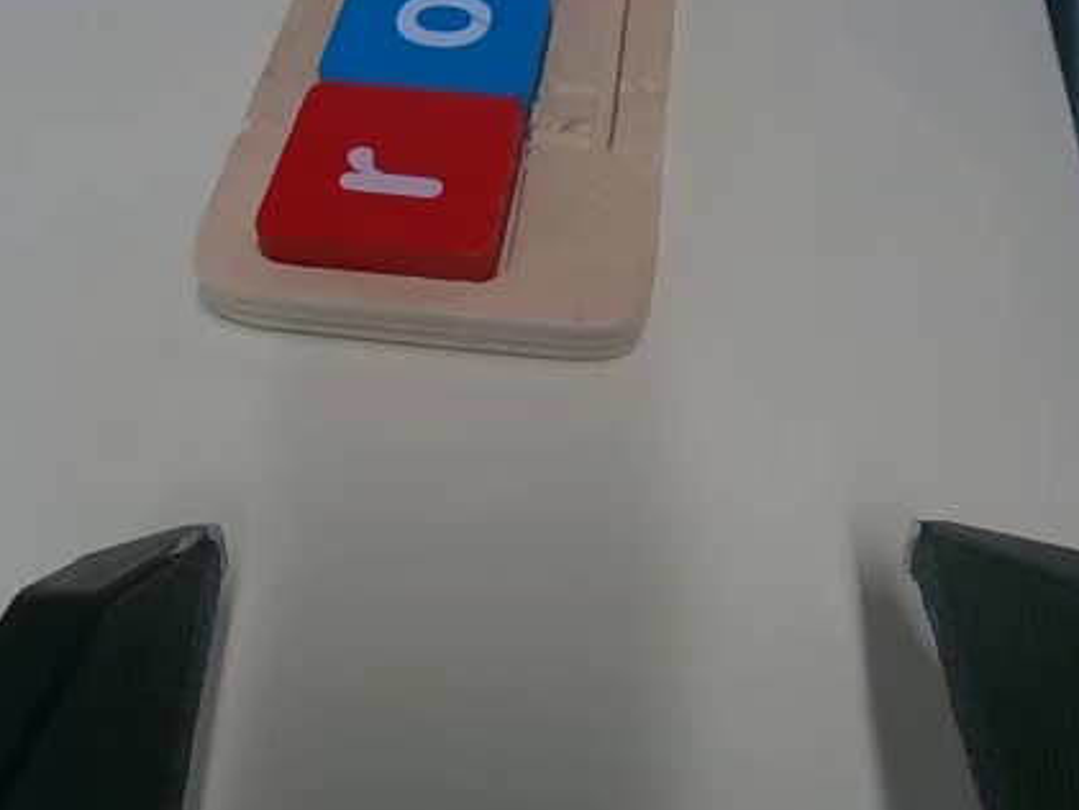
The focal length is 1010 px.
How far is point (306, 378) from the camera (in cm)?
12.8
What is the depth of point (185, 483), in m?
0.121
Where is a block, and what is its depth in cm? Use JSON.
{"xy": [393, 180], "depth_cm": 13.2}
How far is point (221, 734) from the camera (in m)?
0.105
